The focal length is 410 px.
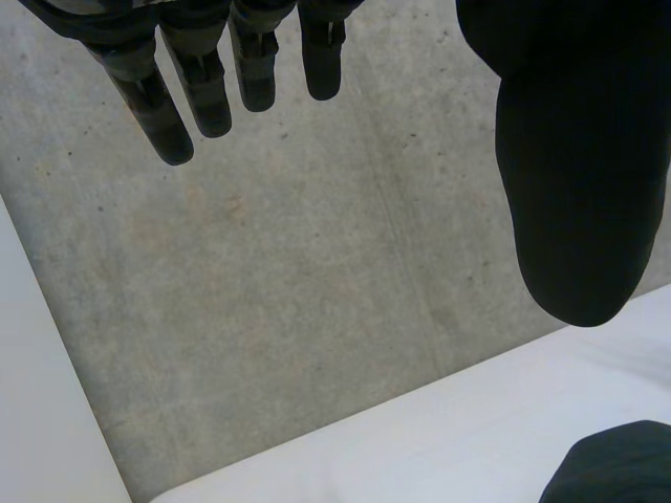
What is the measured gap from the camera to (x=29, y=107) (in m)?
0.605

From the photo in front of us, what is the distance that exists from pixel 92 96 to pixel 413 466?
27.88 inches

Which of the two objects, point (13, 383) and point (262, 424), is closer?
point (13, 383)

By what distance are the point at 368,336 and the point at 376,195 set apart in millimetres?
245

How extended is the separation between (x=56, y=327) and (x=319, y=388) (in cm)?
42.8

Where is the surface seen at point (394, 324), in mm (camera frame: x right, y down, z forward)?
(102, 122, 723)

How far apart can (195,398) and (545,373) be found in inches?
22.45

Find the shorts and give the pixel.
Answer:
(619, 465)

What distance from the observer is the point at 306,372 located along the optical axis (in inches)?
27.73

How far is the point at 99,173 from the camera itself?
0.629m

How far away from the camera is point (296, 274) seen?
2.265 ft

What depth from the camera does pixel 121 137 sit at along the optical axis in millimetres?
630

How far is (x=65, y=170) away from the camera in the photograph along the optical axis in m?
0.620

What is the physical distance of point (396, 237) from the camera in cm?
71.4

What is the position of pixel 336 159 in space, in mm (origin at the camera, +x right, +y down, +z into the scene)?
(-1, -159, 689)

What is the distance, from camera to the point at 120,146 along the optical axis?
63.1cm
